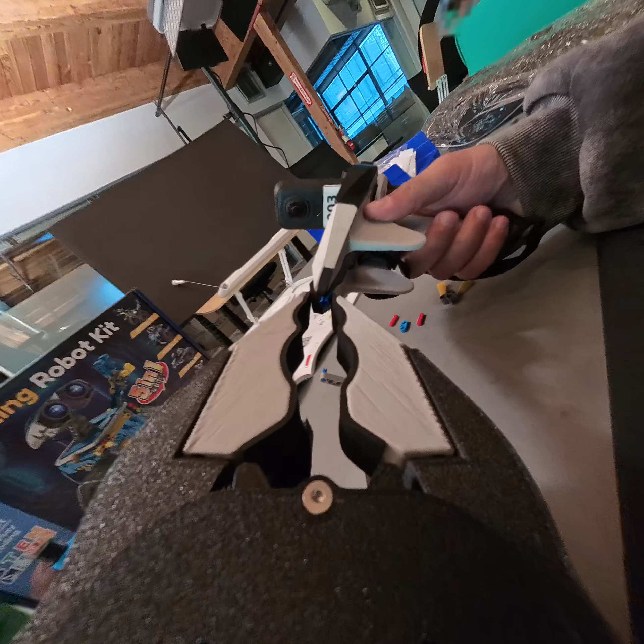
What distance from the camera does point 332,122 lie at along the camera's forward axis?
4.11 meters

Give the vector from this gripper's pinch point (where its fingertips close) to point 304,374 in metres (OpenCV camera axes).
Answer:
(-0.023, 0.082, 0.194)

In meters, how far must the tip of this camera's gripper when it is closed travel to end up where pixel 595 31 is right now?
0.77

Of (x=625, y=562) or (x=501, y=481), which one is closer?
(x=501, y=481)

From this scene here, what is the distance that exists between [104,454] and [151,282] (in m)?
0.28

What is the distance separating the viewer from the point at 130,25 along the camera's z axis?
10.104 ft

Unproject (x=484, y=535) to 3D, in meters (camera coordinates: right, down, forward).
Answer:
(0.028, 0.037, 0.047)

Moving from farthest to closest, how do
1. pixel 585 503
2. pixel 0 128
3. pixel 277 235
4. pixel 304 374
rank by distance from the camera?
pixel 0 128
pixel 277 235
pixel 304 374
pixel 585 503

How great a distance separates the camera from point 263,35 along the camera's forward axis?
3.66m

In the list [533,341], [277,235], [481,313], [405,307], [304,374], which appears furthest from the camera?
[277,235]

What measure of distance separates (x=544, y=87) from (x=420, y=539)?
0.875ft

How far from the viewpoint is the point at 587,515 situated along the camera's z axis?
0.11 m

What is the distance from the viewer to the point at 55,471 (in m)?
0.32

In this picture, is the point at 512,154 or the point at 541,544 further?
the point at 512,154

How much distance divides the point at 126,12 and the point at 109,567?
431.4 centimetres

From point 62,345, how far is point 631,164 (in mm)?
545

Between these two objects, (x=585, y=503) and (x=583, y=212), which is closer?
(x=585, y=503)

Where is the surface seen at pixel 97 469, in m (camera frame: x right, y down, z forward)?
(-0.285, 0.187, 0.342)

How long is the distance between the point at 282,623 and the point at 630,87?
0.26 metres

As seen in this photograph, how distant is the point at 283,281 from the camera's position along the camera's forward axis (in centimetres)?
346.8

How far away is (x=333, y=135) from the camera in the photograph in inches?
162.61

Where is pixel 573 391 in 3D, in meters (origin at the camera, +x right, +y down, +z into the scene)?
(0.136, 0.038, 0.147)

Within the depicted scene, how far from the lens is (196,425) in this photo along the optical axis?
6.9cm

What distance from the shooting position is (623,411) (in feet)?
0.39

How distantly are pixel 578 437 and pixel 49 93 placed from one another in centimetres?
507.9

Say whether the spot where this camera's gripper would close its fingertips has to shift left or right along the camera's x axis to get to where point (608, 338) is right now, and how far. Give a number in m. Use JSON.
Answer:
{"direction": "right", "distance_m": 0.155}

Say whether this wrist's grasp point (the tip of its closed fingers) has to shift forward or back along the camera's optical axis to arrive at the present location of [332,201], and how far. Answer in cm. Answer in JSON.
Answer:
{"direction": "forward", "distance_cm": 10.4}
